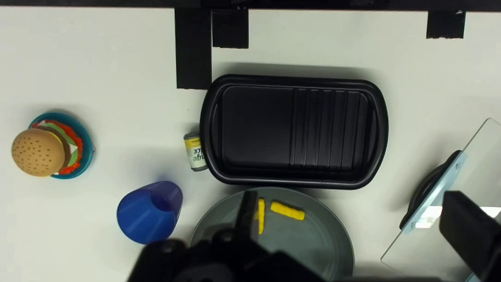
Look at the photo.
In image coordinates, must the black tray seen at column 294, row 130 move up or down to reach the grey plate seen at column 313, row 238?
down
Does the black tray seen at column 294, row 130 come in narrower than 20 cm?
yes
